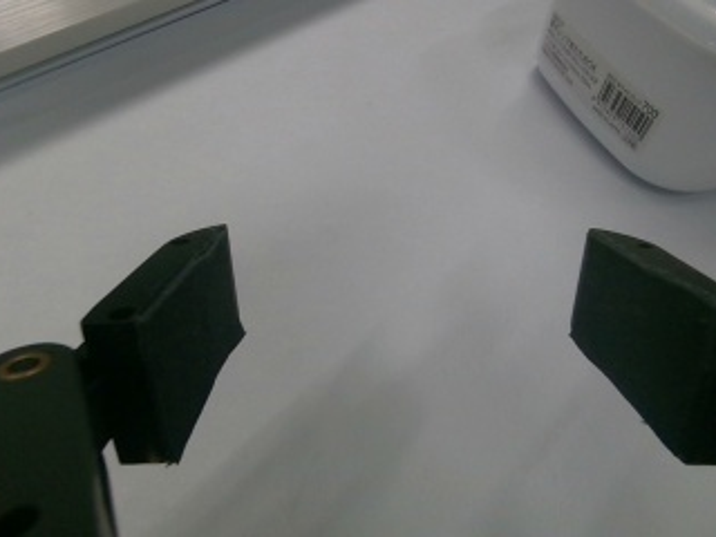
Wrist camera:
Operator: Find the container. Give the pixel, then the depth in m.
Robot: 705,77, 0.14 metres
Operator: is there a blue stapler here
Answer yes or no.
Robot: No
